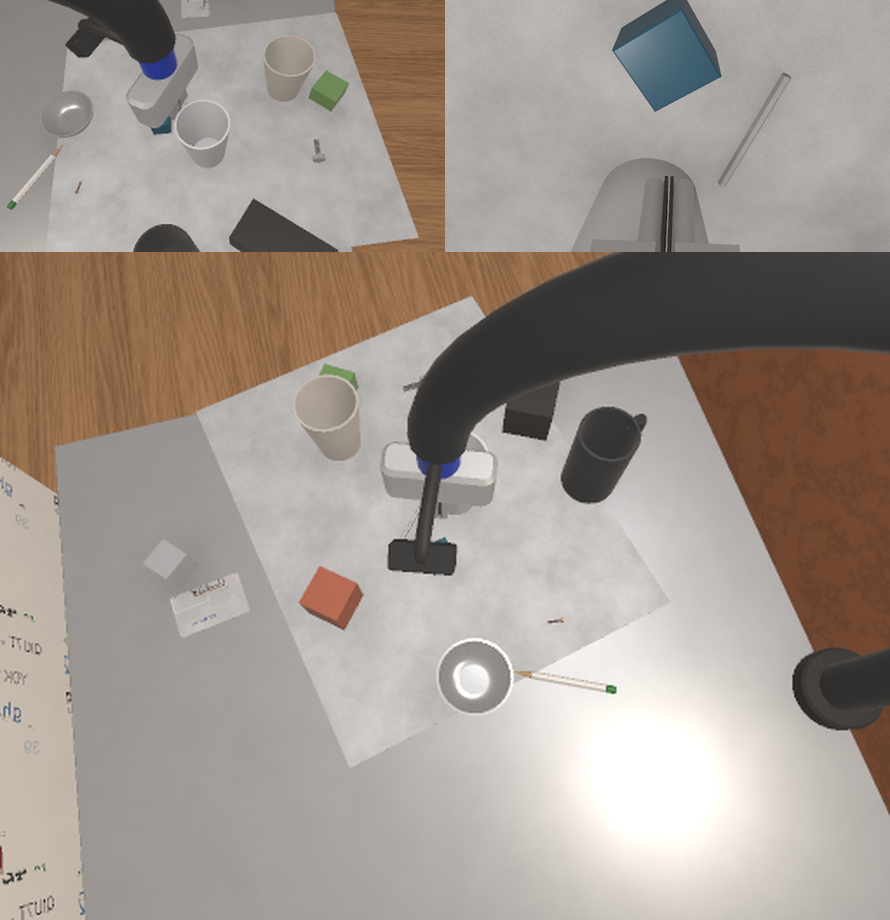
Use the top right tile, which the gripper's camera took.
The distance between the lens and the cube at <667, 52> is 0.149 m.
The depth of the surface at <783, 199> is 0.219 m.
The camera's distance to the surface at <716, 81> comes out to 0.186 m.
From the surface at <834, 202> to the cube at <667, 52> it is 0.133 m.
Ranking the surface at <834, 202> and the surface at <786, 80> by depth, the farther comes out as the surface at <834, 202>.
From the lens, the surface at <708, 160> is about 0.208 m away.
The image puts the surface at <746, 99> at a depth of 0.190 m.
